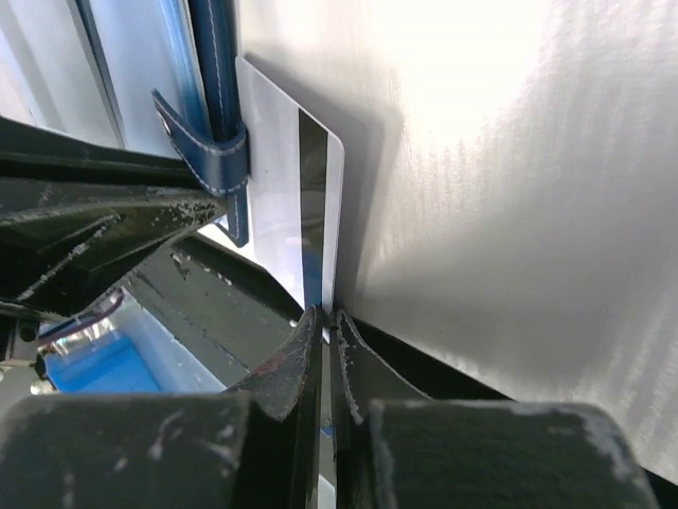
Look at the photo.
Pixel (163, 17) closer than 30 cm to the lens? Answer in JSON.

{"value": true}

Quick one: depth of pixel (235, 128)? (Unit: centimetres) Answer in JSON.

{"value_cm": 13.3}

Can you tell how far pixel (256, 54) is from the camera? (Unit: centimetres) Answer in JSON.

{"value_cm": 11.3}

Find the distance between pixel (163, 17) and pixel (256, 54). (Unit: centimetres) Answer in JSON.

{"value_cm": 3.2}

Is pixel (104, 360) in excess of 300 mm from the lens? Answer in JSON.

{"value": true}

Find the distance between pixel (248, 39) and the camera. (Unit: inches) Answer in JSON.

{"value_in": 4.4}

